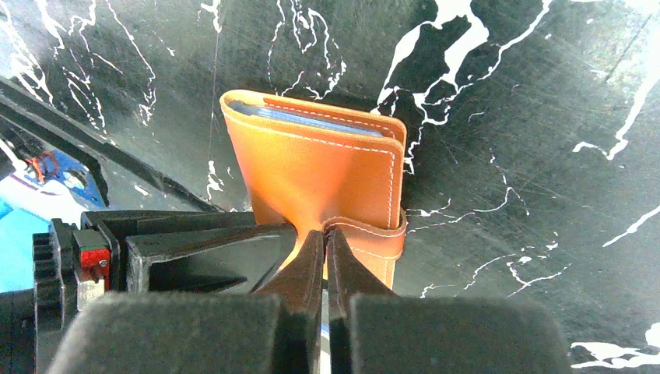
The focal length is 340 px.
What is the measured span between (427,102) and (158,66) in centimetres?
12.0

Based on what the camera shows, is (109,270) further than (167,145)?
No

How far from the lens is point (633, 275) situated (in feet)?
0.398

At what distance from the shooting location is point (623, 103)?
0.086 m

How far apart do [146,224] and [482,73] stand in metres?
0.145

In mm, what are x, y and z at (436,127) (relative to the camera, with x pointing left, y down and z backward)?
(-36, -21, -114)

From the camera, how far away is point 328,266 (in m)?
0.104

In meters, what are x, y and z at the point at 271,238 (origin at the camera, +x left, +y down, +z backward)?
(0.028, 0.023, -0.159)

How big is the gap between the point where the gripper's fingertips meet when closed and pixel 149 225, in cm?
7.9

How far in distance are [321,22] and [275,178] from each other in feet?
0.221

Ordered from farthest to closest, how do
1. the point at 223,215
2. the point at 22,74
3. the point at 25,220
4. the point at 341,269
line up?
the point at 25,220 > the point at 22,74 > the point at 223,215 > the point at 341,269

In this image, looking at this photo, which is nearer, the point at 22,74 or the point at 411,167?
the point at 411,167

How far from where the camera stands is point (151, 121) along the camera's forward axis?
18.5 centimetres

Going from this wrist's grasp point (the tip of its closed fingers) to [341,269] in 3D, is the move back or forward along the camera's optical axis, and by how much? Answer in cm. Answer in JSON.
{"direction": "back", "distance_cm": 5.5}

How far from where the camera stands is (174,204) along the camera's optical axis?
0.847 feet

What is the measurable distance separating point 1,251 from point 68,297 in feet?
1.637

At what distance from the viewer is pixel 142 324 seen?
0.105ft

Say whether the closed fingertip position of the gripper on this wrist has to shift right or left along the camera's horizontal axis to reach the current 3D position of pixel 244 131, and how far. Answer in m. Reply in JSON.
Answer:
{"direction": "left", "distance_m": 0.032}

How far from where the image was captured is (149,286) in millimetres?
118

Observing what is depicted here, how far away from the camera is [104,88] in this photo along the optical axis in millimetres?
181

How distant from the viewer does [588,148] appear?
0.098m

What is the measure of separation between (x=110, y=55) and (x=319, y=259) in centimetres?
14.5

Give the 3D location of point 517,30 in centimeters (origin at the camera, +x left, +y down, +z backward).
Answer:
(-4.8, -4.1, -8.5)

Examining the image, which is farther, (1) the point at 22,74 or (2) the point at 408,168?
(1) the point at 22,74

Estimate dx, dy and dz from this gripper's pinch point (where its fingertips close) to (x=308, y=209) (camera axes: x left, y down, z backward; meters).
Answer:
(0.008, -0.010, -0.007)

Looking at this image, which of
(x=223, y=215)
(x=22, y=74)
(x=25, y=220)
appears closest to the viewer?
(x=223, y=215)
